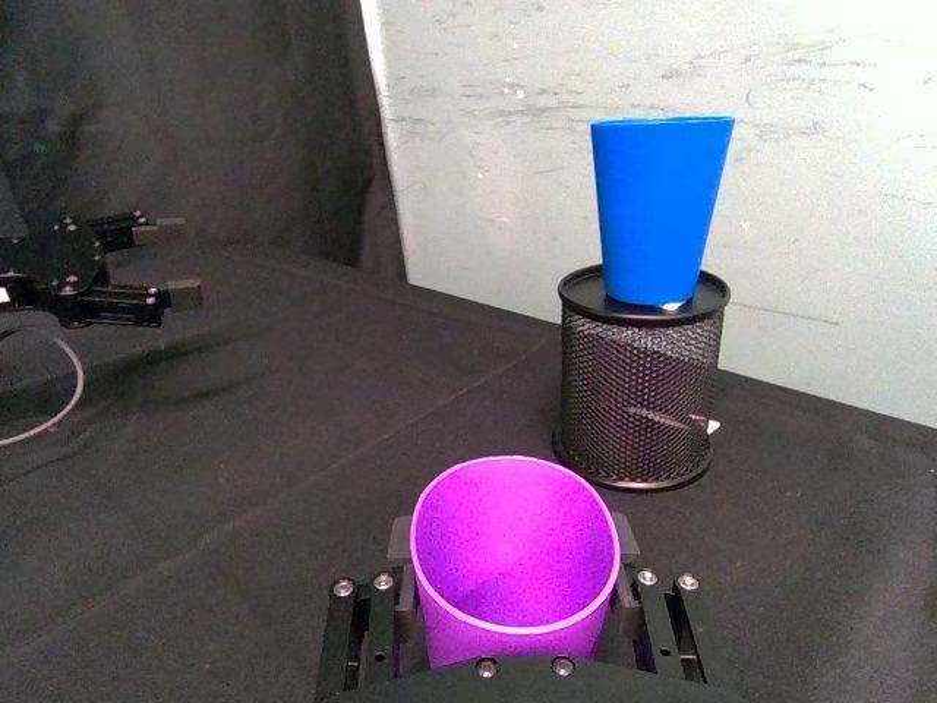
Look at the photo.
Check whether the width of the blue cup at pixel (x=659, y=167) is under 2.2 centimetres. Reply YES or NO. NO
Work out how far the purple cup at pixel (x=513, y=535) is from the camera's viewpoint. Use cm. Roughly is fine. 17
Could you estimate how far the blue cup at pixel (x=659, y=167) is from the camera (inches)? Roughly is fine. 10
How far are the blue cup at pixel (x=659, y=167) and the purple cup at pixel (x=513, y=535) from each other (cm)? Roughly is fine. 17
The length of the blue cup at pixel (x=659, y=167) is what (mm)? 84
